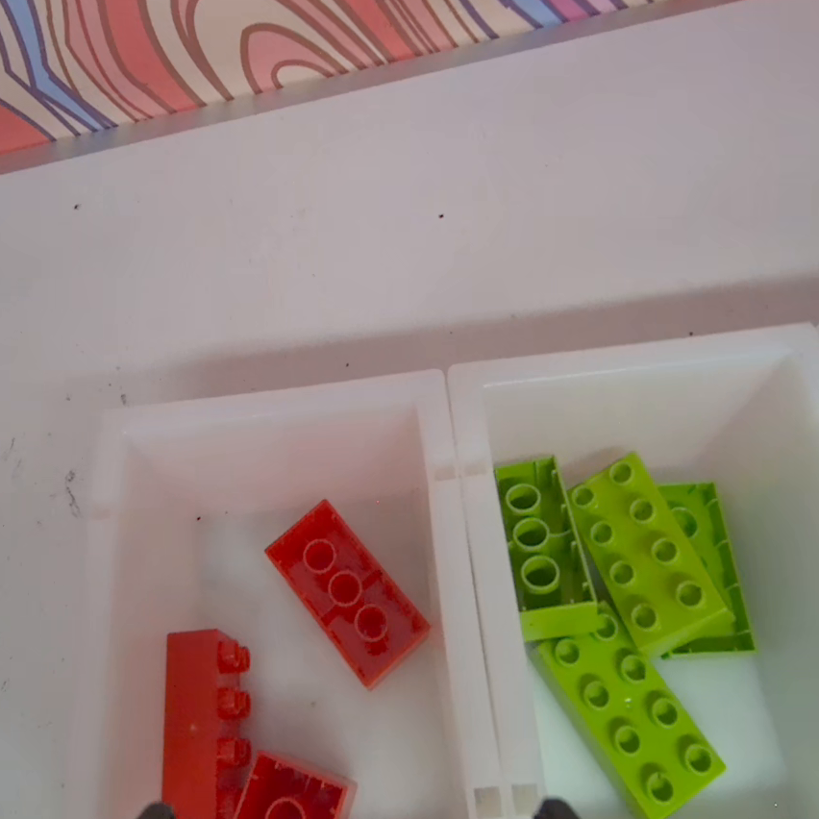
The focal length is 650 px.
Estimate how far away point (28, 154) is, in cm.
41.4
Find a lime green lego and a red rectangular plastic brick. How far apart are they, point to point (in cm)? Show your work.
Lime green lego: at (653, 752), depth: about 22.0 cm
Red rectangular plastic brick: at (320, 555), depth: about 25.5 cm
Offset in the image plane: about 12.9 cm
Depth offset = 25.5 - 22.0 = 3.5 cm
Straight-line distance = sqrt(offset in the image plane^2 + depth offset^2) = sqrt(12.9^2 + 3.5^2) = 13.4 cm
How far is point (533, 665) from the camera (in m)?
0.252
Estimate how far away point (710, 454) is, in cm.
26.0
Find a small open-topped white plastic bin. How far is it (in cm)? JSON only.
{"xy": [210, 475], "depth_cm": 25.2}
